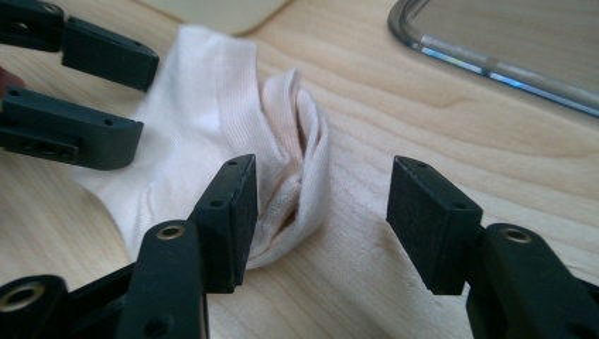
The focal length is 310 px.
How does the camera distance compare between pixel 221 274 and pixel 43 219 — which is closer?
pixel 221 274

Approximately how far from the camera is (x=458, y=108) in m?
0.14

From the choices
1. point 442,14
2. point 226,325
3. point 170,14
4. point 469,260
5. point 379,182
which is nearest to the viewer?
point 469,260

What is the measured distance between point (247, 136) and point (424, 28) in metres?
0.13

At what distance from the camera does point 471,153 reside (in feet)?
0.41

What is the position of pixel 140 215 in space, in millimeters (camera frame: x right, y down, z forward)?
(-54, 16, 104)

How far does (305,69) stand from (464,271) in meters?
0.12

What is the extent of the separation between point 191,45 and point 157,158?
0.05 m

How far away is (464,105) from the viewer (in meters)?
0.14

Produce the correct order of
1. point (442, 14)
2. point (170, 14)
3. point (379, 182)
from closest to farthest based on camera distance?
point (379, 182) < point (442, 14) < point (170, 14)

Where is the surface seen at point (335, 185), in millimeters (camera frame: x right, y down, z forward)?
(15, 7, 125)

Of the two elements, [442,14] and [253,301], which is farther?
[442,14]

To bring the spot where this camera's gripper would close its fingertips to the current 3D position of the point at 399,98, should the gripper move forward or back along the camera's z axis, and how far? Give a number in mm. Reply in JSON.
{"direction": "forward", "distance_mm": 34}

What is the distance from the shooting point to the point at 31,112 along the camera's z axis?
0.322 ft

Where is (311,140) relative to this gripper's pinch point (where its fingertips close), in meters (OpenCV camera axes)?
(-0.005, -0.016, -0.010)

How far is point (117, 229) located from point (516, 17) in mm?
224

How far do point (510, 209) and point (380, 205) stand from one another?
0.05 metres

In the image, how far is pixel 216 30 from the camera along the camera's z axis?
17.8cm

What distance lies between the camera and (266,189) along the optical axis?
9.9 centimetres

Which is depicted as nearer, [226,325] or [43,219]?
[226,325]

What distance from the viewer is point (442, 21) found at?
17.0cm

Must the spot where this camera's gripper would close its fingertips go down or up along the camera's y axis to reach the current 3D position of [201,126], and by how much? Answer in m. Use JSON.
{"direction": "up", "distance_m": 0.022}

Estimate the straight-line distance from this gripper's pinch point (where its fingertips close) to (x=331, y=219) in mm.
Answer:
14

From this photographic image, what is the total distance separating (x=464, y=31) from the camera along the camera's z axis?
164 millimetres

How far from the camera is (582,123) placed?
12.8cm

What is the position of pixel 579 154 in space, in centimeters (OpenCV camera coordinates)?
(11.1, -0.6, 12.0)

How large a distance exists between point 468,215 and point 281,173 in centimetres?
5.4
